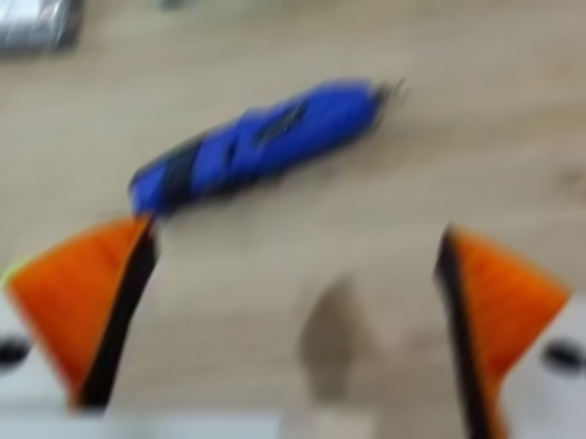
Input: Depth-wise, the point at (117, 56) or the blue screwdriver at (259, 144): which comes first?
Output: The blue screwdriver at (259, 144)
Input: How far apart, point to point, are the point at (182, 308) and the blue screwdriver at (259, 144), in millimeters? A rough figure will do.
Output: 143 millimeters
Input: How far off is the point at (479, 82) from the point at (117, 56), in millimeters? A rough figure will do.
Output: 325 millimeters
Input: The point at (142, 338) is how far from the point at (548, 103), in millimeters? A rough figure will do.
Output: 362 millimeters
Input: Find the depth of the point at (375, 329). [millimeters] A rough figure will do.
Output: 424 millimeters
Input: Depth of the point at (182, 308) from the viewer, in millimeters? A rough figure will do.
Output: 455 millimeters
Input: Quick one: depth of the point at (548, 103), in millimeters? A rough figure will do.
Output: 444 millimeters
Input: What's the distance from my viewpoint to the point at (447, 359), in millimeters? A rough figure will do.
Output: 410 millimeters
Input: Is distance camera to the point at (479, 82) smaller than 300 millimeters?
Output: Nope
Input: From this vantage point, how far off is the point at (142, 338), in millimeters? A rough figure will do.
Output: 455 millimeters
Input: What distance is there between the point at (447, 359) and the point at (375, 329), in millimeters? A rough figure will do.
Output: 53 millimeters
